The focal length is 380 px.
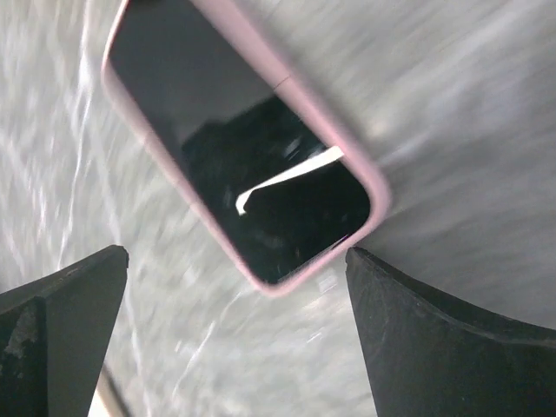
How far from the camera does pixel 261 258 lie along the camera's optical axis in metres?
0.166

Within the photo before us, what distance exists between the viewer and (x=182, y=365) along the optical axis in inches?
9.70

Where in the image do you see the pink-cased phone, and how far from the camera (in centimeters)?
[239, 148], 16.0 centimeters

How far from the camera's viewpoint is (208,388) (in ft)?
0.779

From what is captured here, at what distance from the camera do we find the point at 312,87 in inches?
5.74

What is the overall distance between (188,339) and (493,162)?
19.4cm

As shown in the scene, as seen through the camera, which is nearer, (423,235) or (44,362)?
(44,362)

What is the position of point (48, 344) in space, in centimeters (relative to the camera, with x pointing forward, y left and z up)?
(8.9, 5.7, -3.4)

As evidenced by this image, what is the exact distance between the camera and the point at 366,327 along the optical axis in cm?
12.5

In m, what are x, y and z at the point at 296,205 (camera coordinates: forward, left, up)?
(0.153, -0.007, 0.001)

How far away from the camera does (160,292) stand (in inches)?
9.35

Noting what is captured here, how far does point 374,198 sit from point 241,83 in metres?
0.069

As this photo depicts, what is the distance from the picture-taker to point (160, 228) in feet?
0.722

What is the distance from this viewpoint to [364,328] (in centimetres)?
12.7

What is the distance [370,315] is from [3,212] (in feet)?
1.235

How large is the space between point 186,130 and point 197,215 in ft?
0.164

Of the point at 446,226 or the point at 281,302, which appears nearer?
the point at 446,226

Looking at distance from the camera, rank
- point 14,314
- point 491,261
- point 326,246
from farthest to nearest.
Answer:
point 326,246 → point 491,261 → point 14,314
